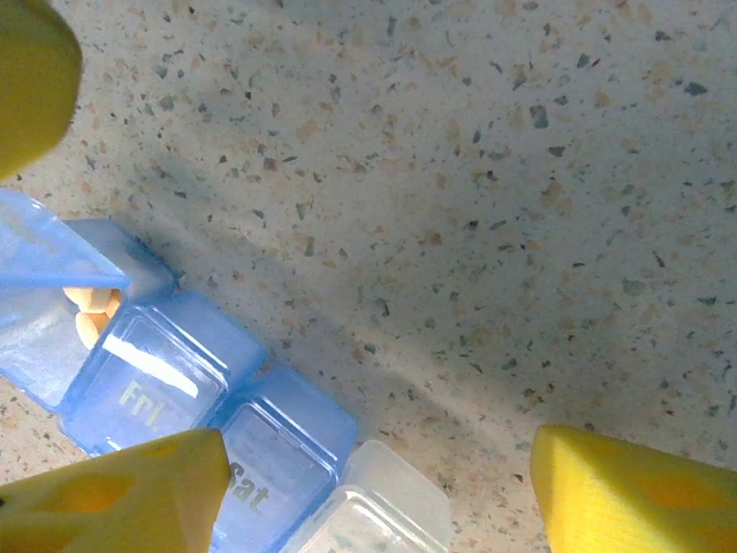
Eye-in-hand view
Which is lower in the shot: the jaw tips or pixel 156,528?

Pixel 156,528.

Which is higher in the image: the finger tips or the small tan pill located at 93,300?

The small tan pill located at 93,300.

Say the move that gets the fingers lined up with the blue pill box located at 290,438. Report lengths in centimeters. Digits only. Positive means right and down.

-1.8, -0.2

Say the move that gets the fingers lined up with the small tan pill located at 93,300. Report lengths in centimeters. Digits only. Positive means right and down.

-6.6, -2.2

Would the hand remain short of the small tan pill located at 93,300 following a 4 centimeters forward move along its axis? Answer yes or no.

No.

